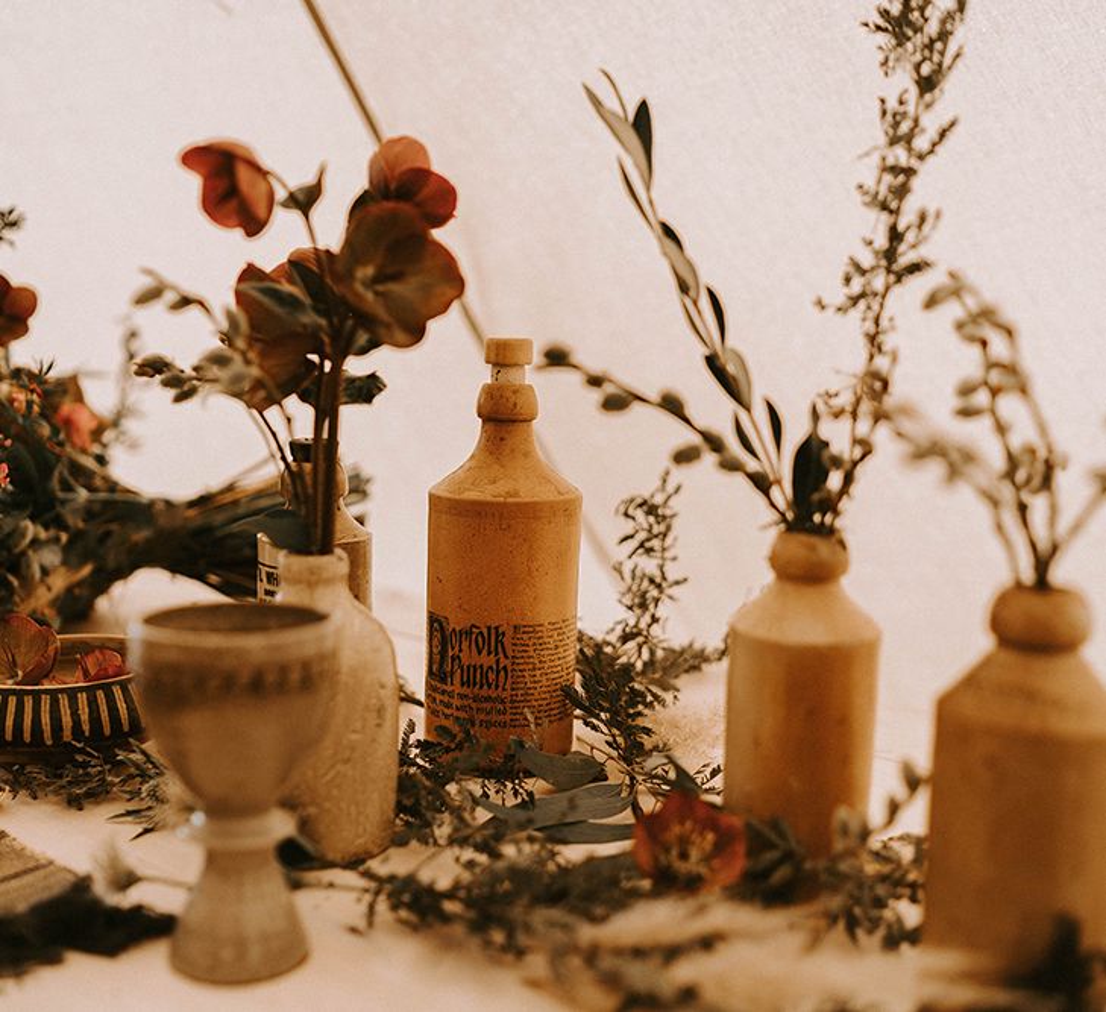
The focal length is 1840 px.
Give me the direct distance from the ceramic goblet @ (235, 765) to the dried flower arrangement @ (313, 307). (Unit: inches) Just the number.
9.2
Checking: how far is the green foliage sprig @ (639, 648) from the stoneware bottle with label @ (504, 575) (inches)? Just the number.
6.0
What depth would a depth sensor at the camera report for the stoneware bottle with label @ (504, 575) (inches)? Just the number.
39.9
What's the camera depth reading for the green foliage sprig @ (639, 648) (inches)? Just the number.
44.6
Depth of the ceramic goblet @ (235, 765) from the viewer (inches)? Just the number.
30.8
